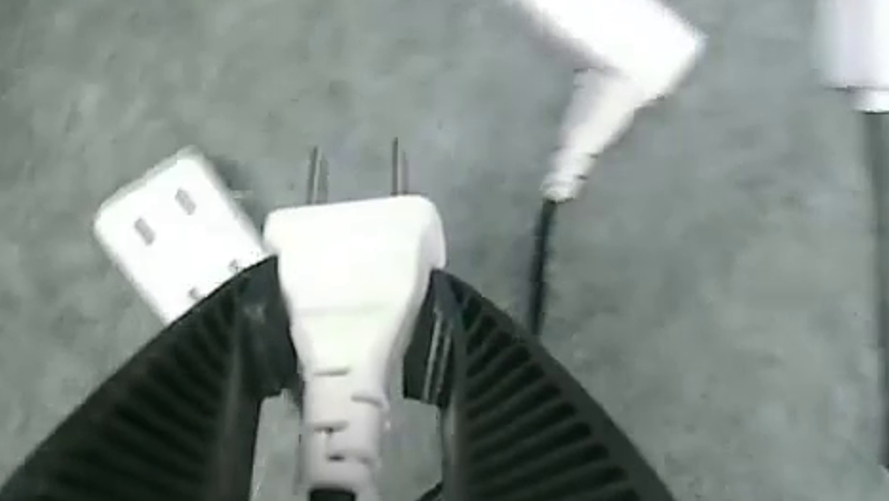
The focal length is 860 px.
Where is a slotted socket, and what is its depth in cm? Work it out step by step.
Pixel: (177, 223)
Edge pixels: (121, 272), (234, 194)
Size in the image = √((234 - 121)² + (272 - 194)²) = 137 px
Actual size ≈ 3.4 cm
Distance = focal length · actual size / size in the image = 860 · 3.4 / 137 = 21.3 cm
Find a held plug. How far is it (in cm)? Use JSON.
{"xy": [355, 256], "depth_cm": 13.0}
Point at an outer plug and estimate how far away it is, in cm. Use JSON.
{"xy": [886, 10], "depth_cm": 26.7}
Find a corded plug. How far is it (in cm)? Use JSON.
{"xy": [604, 27], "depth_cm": 23.3}
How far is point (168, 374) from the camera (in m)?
0.10
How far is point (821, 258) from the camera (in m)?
0.28
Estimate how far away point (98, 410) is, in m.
0.10
